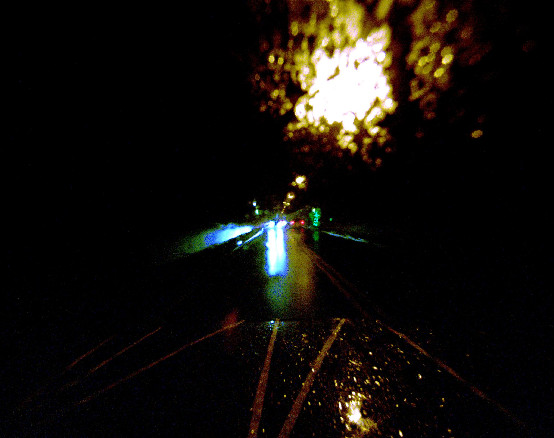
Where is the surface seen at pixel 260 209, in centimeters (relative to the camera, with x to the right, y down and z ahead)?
(-351, -230, 3967)

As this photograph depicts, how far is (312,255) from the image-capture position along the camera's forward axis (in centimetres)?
907

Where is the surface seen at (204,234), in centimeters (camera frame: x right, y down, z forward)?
(-369, 65, 970)

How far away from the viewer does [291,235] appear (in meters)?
20.7

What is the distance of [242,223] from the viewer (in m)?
20.6

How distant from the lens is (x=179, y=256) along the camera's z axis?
275 inches

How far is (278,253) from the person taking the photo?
31.6 feet

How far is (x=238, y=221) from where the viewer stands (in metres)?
18.2

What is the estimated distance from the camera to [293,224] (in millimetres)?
32510

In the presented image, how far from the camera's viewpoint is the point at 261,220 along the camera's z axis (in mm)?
42638

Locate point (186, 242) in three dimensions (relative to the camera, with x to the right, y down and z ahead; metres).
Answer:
(-3.69, 0.84, 7.81)

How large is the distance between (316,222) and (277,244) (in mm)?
22330

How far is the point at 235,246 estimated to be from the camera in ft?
38.6

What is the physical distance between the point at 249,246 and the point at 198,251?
425cm
